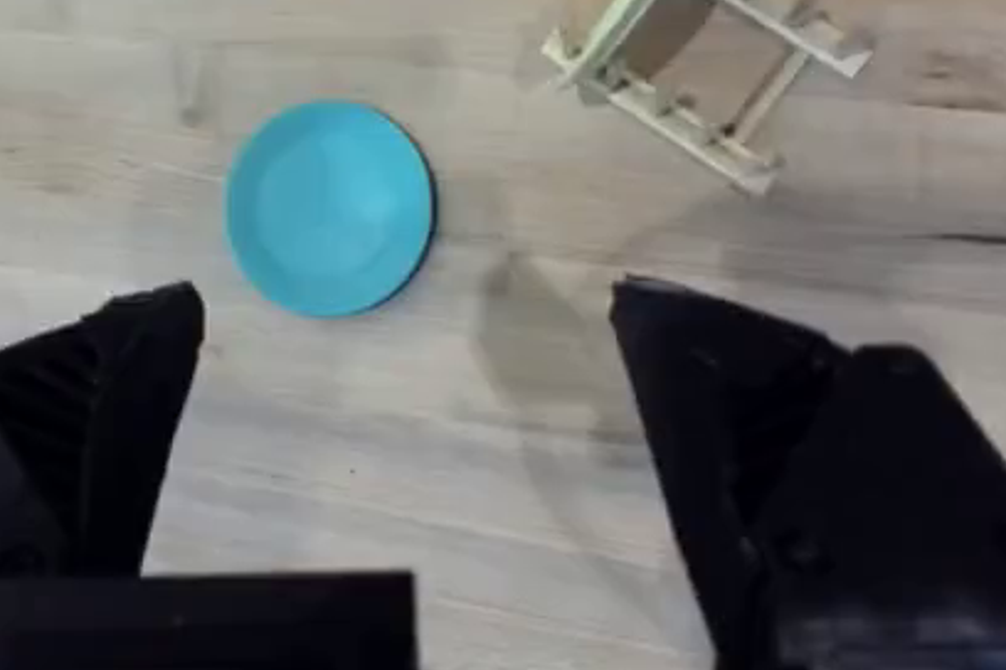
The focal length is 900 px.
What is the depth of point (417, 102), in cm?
47.4
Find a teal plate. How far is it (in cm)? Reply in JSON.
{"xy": [329, 210], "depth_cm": 48.0}
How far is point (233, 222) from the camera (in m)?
0.49
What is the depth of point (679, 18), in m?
0.44
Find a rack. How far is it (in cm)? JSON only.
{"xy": [706, 43], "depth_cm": 44.0}
